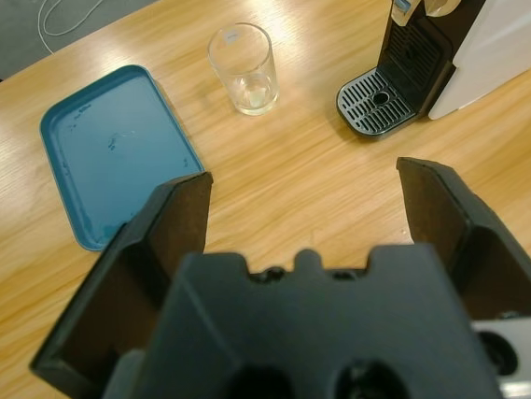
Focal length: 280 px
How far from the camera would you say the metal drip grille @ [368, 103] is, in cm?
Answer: approximately 34.3 centimetres
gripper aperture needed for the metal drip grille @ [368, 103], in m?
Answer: approximately 0.079 metres
